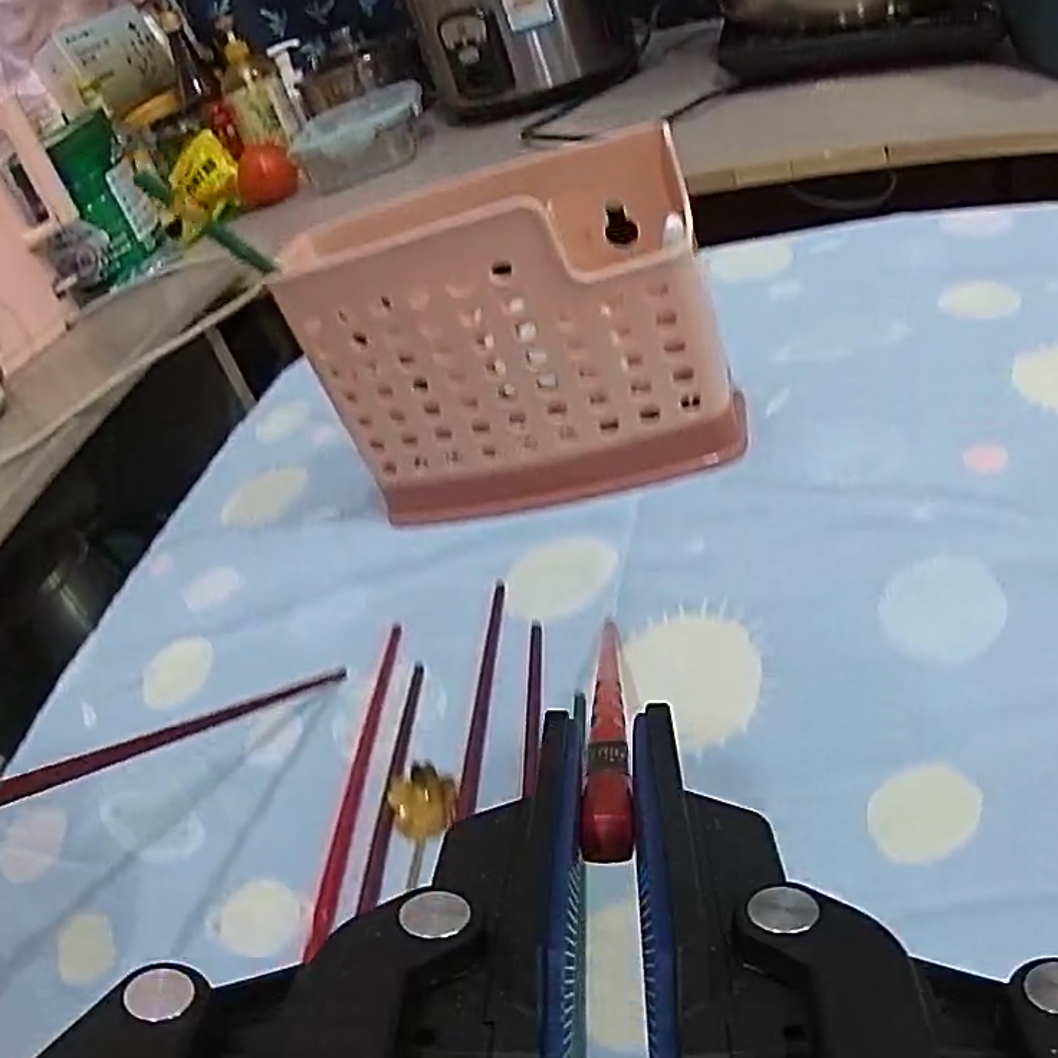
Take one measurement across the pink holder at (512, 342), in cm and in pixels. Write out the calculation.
Real span ≈ 15.9 cm
Edge pixels: (462, 178), (549, 503)
Span in the image = √((549 − 462)² + (503 − 178)²) = 336 px
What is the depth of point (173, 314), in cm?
65.4
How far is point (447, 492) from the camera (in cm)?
43.0
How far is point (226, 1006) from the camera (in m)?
0.063
